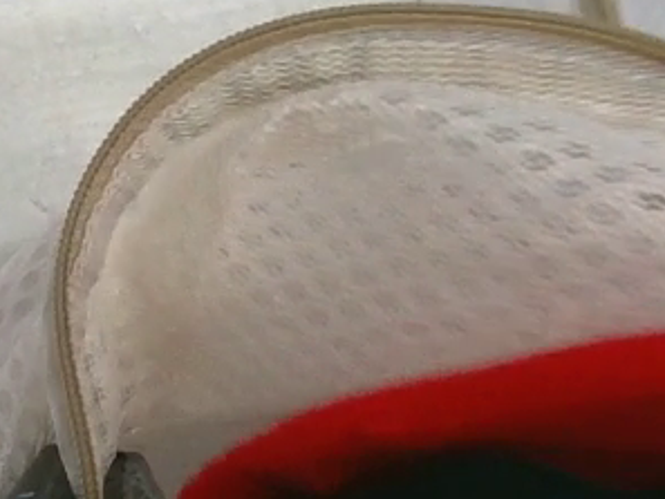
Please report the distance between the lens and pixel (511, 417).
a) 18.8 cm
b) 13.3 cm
b) 13.3 cm

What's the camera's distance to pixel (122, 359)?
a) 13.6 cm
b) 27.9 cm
a) 13.6 cm

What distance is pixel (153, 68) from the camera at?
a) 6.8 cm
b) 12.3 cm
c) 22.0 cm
c) 22.0 cm

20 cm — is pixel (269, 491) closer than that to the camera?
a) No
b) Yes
b) Yes

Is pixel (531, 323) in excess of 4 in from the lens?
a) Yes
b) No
a) Yes

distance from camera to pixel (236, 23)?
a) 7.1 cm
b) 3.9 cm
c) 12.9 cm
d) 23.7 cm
d) 23.7 cm

